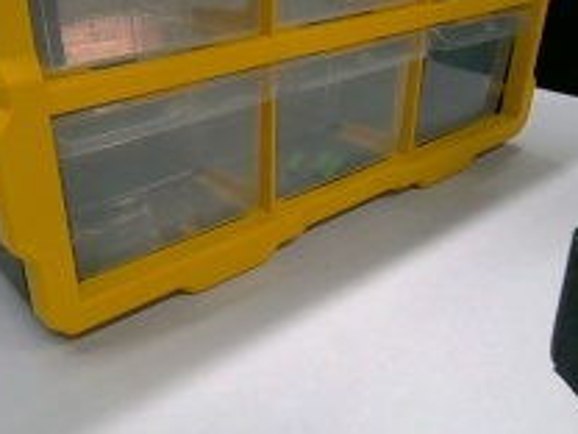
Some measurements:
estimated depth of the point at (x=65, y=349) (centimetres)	26.6
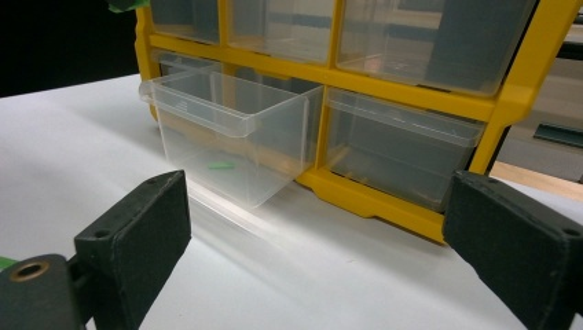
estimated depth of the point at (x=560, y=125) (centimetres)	103.7
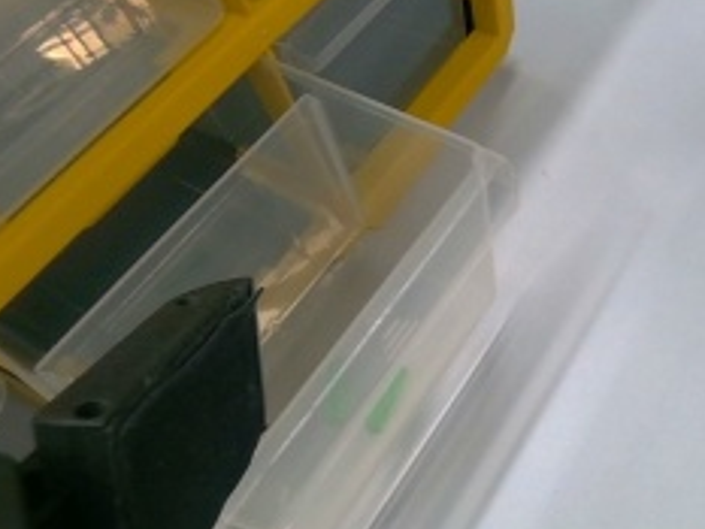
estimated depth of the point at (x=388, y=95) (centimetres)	29.7
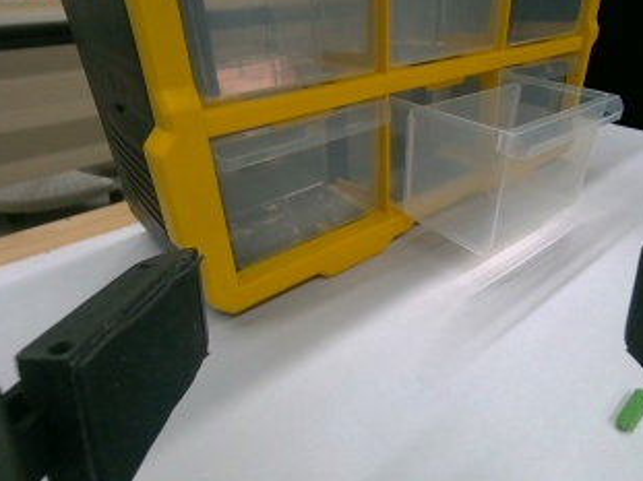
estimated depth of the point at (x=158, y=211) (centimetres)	25.1
